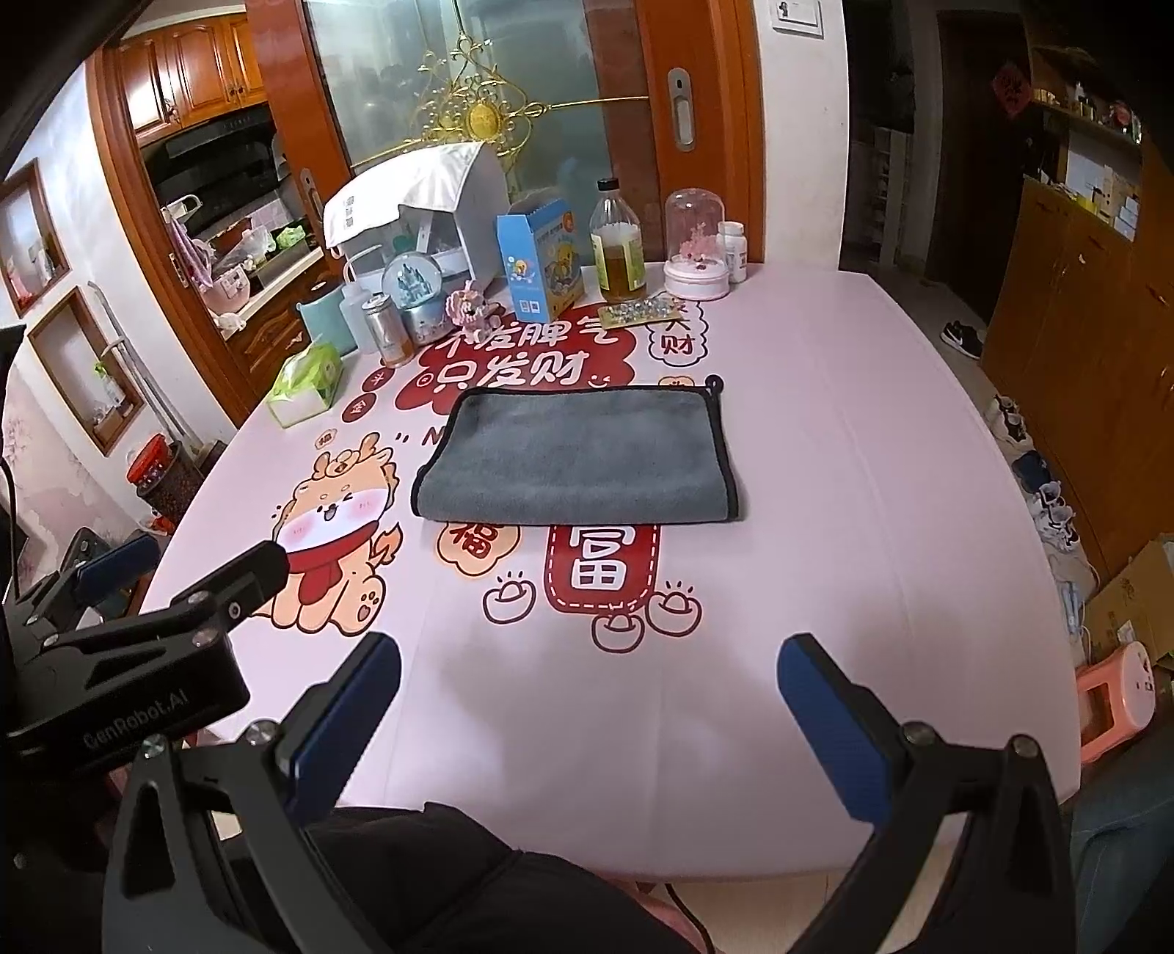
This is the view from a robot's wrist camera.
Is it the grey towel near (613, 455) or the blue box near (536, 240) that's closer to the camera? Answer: grey towel
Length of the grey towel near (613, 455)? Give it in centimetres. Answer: 29.8
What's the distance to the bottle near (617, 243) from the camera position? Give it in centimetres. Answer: 56.6
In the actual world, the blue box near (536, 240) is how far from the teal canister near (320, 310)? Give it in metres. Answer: 0.406
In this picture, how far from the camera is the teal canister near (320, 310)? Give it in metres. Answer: 0.626
